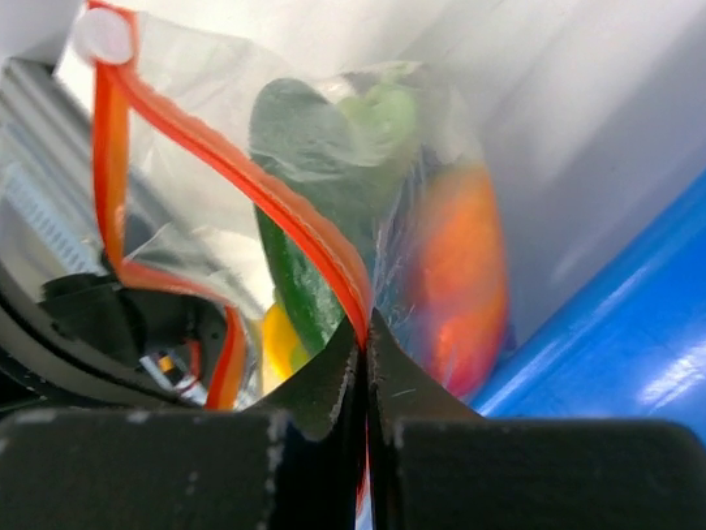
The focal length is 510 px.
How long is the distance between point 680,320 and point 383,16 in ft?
0.957

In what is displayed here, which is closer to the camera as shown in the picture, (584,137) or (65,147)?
(584,137)

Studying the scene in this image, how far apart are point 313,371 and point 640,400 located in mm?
316

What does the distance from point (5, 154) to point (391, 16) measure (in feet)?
1.509

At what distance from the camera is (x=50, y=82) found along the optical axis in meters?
0.533

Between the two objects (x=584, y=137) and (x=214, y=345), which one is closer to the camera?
(x=584, y=137)

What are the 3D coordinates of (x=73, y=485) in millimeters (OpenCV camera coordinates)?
(-17, 14, 31)

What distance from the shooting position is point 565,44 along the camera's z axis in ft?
1.064

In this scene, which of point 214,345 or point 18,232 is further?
point 18,232

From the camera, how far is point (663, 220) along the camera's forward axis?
20.5 centimetres

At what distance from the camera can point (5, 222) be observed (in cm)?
58.4

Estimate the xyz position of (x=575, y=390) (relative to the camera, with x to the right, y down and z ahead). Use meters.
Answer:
(0.155, 0.088, 0.354)

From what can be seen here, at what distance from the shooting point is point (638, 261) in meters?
0.210

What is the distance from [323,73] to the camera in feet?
1.301

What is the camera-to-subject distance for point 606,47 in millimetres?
316

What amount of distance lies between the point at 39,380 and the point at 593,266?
0.319m

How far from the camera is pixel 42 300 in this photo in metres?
0.364
